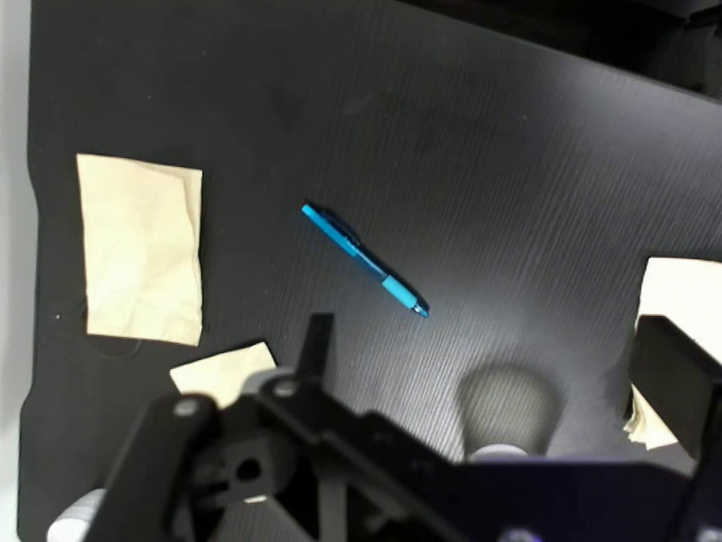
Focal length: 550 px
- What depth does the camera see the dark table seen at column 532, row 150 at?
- I'd estimate 40.4 cm.
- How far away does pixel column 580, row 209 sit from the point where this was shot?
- I'd estimate 41.4 cm.
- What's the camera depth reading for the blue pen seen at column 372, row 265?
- Maybe 45.5 cm.
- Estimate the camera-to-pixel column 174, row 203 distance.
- Depth: 46.9 cm.
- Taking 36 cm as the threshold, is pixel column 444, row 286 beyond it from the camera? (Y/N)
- Y
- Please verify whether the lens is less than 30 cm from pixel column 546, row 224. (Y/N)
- N
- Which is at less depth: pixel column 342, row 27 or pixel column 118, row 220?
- The nearer one is pixel column 342, row 27.
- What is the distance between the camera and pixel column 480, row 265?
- I'd say 44.4 cm.
